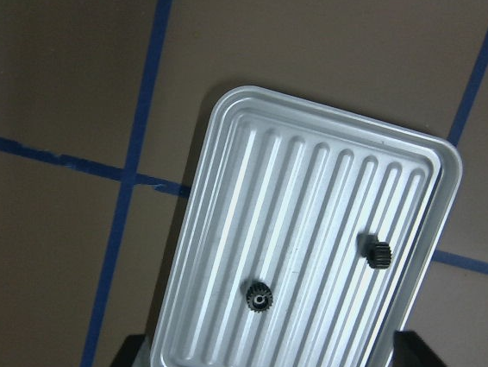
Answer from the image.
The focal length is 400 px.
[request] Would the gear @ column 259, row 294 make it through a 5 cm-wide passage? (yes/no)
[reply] yes
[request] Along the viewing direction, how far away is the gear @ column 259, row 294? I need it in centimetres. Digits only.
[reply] 32.3
